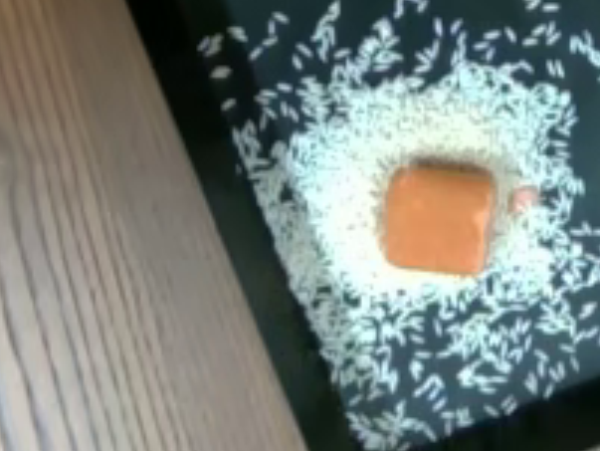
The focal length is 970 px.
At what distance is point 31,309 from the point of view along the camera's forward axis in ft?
1.349

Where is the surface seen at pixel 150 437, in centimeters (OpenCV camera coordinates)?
(-6.0, 8.5, 41.1)

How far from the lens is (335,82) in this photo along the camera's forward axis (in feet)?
1.237

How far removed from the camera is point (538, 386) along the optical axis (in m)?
0.382

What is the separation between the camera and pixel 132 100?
393 millimetres

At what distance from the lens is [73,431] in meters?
0.415

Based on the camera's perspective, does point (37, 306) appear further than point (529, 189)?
Yes

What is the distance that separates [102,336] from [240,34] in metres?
0.135

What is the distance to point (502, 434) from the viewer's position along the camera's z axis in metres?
0.386

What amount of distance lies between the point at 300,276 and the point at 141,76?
10.2cm

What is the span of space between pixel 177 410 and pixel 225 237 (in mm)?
77

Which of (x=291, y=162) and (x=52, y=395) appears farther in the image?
(x=52, y=395)

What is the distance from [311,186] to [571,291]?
109 millimetres

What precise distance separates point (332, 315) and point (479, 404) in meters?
0.067

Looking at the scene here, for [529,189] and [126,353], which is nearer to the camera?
[529,189]

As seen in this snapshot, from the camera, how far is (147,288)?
0.403 meters

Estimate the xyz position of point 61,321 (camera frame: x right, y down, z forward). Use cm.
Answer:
(-9.7, 3.8, 41.0)

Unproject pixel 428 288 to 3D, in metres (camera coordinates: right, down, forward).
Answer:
(0.051, 0.024, 0.382)

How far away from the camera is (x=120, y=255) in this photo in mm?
403

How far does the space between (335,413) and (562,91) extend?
0.510ft

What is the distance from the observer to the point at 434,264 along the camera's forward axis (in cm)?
35.8
